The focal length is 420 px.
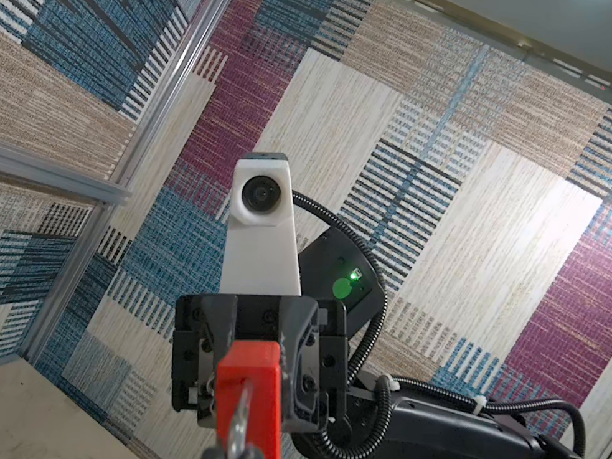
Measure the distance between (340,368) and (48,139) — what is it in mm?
595

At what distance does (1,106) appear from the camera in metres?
0.498

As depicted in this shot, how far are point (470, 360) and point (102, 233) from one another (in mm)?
742

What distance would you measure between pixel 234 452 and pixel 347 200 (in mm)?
728

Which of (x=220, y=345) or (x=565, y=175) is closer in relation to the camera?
(x=220, y=345)

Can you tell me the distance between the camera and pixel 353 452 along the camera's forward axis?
324mm

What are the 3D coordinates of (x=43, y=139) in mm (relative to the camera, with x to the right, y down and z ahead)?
(-409, -132, 596)

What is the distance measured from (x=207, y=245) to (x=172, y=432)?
36.1cm

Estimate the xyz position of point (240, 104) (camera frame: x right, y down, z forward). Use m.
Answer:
(-0.137, -0.233, 0.830)

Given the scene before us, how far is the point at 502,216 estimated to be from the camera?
31.31 inches

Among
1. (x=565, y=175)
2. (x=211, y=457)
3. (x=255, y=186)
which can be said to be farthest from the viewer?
(x=565, y=175)

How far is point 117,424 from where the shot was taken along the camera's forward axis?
2.672 feet

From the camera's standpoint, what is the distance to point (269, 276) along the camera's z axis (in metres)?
0.238

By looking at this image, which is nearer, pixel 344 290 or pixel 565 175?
pixel 344 290

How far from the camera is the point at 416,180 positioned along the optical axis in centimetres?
80.3

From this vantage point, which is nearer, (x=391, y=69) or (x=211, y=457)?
(x=211, y=457)

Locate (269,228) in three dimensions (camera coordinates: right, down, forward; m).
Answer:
(-0.023, -0.001, 0.238)

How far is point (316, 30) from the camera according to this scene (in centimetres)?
83.1

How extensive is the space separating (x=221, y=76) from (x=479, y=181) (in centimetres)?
51.9

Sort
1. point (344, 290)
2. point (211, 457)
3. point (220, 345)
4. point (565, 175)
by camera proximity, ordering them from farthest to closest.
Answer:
1. point (565, 175)
2. point (344, 290)
3. point (220, 345)
4. point (211, 457)

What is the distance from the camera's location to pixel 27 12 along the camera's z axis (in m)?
0.466

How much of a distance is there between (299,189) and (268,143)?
0.341 ft

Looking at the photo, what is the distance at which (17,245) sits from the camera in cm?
65.8
